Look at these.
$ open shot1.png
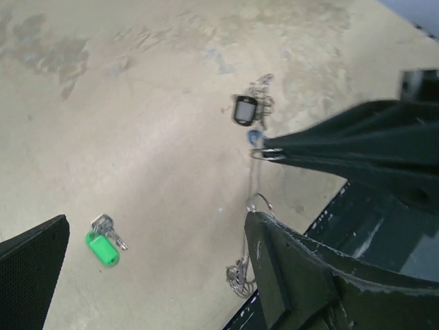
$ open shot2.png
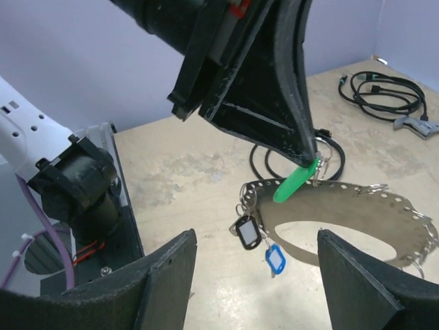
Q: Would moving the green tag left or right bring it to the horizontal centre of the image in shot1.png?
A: right
